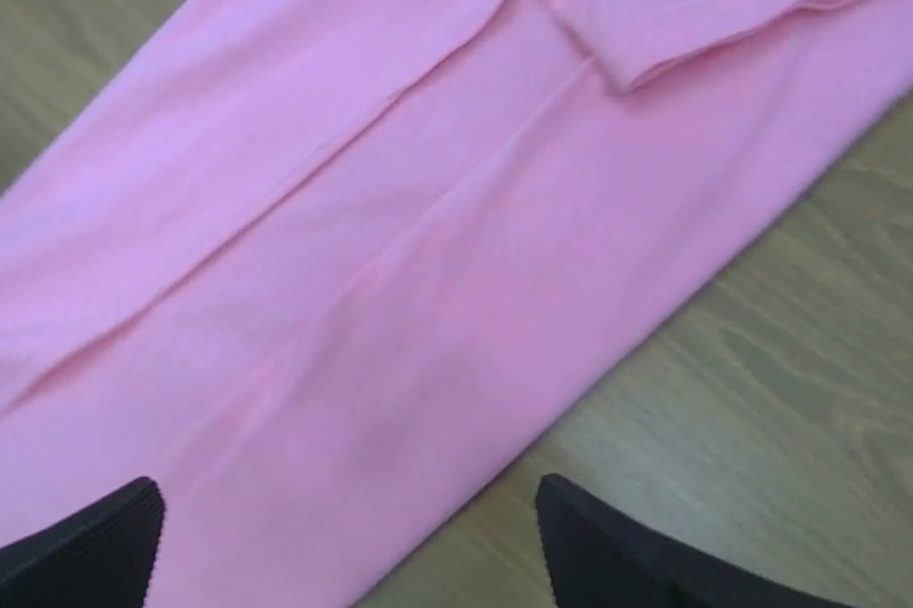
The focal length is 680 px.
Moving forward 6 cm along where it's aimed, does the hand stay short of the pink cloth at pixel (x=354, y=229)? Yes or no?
Yes
